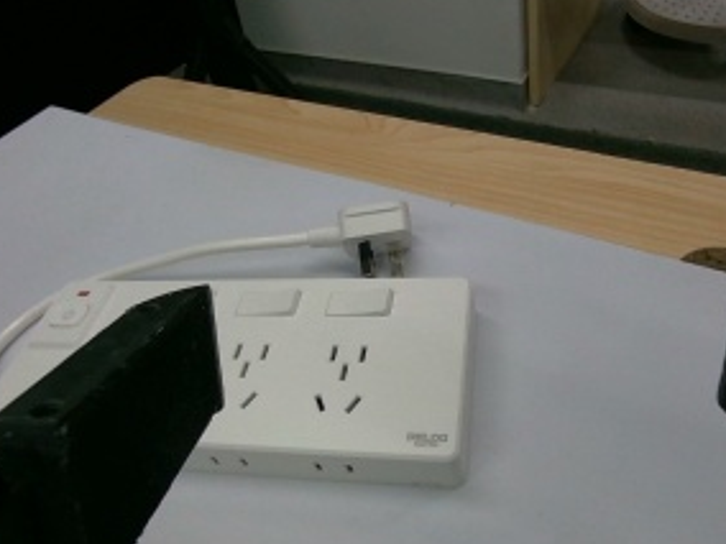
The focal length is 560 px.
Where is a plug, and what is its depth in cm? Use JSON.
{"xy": [374, 223], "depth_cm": 27.3}
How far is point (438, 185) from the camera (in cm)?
37.3
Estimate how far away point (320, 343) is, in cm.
23.7
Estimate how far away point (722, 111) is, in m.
1.37
